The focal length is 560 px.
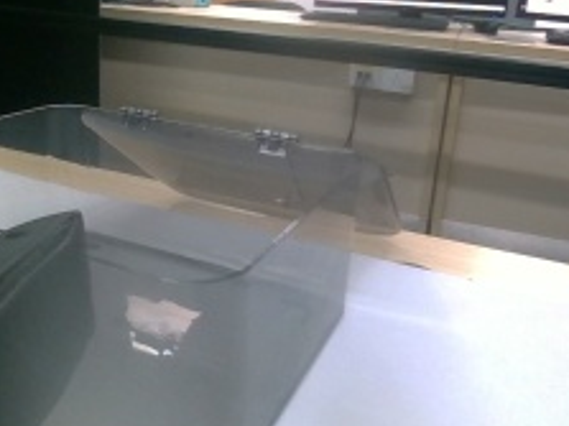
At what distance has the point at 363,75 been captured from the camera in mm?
1424

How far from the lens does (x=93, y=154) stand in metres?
0.41

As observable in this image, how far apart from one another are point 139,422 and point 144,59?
62.54 inches

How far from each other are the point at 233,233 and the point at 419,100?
3.820 feet

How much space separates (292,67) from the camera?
150.8 cm

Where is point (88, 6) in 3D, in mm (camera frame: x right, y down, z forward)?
(-458, -485, 1297)

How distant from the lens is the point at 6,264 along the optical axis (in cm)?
7.4

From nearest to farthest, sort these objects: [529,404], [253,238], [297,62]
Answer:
[529,404] → [253,238] → [297,62]

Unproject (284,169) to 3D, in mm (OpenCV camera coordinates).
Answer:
(0, -27, 346)

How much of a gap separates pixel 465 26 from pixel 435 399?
1.52 m

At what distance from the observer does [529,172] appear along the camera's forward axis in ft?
4.65

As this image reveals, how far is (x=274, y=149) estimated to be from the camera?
34.5 cm

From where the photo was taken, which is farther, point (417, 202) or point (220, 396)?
point (417, 202)

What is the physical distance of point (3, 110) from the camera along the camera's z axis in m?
1.50

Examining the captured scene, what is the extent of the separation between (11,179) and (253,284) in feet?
0.81

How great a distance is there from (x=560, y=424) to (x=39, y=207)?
350 millimetres

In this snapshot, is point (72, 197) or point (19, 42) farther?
point (19, 42)

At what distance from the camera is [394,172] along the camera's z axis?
1535 mm

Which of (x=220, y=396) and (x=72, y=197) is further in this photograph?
(x=72, y=197)

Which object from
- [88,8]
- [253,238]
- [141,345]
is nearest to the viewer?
[141,345]

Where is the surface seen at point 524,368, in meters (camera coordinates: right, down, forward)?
(0.130, 0.084, 0.297)

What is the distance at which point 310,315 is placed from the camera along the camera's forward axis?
268 millimetres

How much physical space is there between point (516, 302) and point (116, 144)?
0.29 metres
